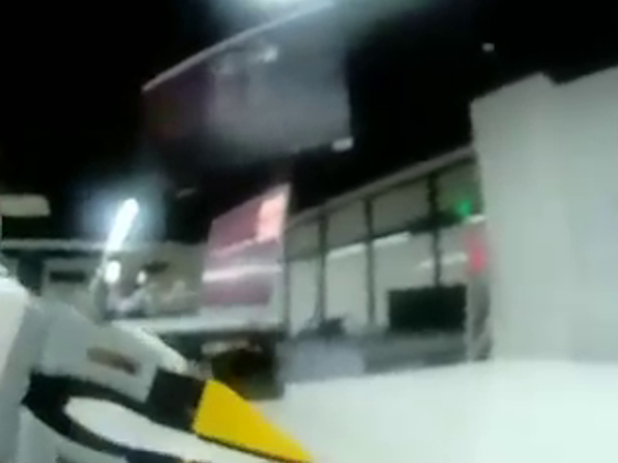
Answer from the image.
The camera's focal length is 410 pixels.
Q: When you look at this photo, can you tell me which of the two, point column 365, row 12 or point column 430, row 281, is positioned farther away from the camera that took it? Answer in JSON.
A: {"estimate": "point column 430, row 281"}
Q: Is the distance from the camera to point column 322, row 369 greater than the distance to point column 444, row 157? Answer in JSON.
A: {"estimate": false}
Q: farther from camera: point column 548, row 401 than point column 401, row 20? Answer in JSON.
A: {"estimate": false}
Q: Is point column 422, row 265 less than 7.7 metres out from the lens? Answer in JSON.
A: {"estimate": true}
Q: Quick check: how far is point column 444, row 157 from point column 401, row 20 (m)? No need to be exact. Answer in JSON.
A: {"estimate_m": 1.7}
